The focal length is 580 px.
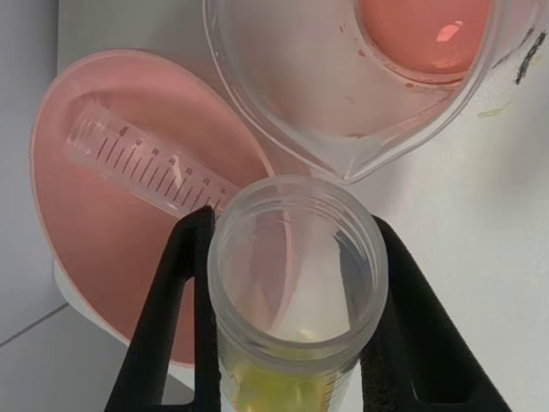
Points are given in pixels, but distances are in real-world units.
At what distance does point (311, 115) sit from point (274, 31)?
1.67 inches

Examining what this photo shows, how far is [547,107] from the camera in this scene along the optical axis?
0.234 metres

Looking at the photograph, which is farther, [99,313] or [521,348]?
[99,313]

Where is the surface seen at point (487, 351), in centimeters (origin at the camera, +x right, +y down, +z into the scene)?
(10.3, 7.1, 28.3)

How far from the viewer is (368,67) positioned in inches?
10.08

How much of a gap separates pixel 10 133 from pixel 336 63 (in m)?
0.203

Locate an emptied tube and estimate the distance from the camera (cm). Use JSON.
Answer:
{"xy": [142, 166], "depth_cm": 27.1}

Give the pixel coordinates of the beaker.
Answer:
(364, 47)

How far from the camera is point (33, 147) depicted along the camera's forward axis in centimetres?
27.5

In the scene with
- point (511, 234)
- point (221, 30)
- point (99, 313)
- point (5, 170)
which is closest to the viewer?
point (221, 30)

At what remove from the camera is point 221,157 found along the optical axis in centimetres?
28.6

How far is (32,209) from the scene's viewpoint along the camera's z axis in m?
0.383

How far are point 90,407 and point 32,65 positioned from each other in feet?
1.214

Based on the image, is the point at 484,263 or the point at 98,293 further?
the point at 98,293

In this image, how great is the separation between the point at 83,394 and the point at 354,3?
0.455 metres

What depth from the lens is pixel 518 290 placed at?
0.265m

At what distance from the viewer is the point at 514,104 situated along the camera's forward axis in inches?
9.44

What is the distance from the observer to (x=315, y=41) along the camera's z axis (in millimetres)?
266

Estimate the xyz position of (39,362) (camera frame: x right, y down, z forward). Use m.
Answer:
(-0.196, 0.130, 0.457)
